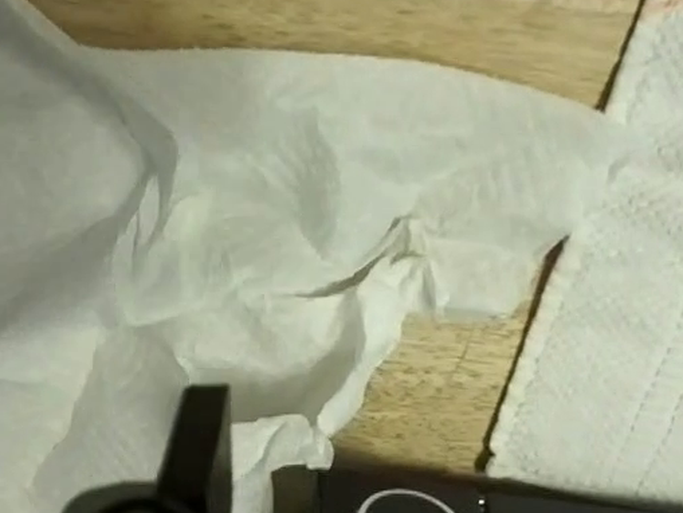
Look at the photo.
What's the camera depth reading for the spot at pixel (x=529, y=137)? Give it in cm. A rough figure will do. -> The camera is 37 cm from the spot at pixel (x=529, y=137).
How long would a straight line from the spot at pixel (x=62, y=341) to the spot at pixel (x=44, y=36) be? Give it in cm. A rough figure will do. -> Approximately 12 cm.
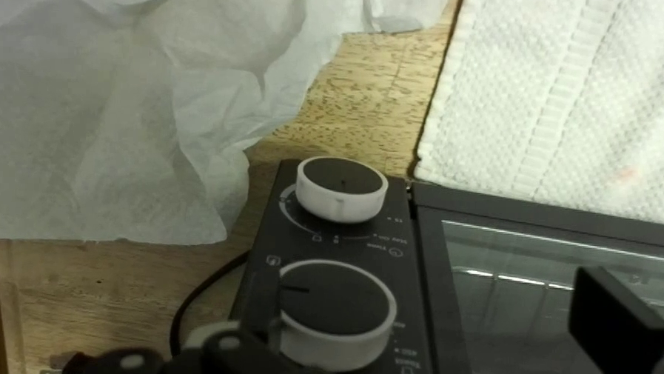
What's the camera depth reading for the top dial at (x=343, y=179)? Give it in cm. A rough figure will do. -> The camera is 25 cm from the top dial at (x=343, y=179).
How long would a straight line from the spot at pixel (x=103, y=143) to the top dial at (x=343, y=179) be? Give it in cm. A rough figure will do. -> Approximately 15 cm.
